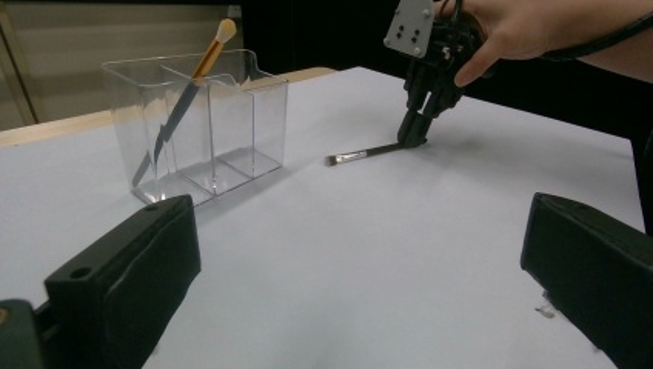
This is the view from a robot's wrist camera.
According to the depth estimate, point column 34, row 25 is one thousand one hundred fourteen millimetres from the camera.
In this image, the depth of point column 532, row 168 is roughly four hundred one millimetres.
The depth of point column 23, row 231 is two hundred twenty-three millimetres.
